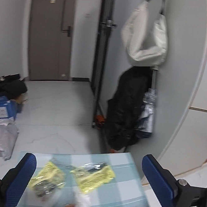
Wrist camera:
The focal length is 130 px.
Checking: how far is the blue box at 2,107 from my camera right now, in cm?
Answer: The camera is 99.0 cm from the blue box at 2,107.
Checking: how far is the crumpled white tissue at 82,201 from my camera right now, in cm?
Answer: The camera is 27.7 cm from the crumpled white tissue at 82,201.
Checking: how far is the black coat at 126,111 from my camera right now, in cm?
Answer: The camera is 57.9 cm from the black coat at 126,111.
